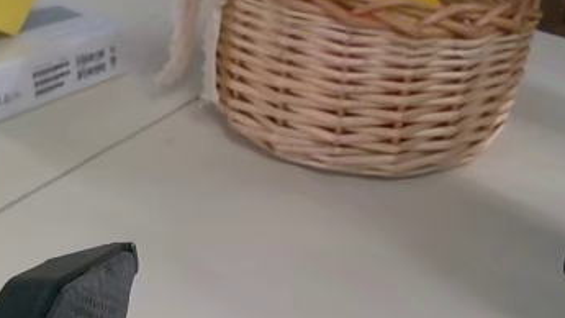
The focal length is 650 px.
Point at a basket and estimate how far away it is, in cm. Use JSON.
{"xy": [369, 53], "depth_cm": 32.7}
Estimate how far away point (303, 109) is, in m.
0.352
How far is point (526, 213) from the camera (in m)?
0.362
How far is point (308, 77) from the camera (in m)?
0.342
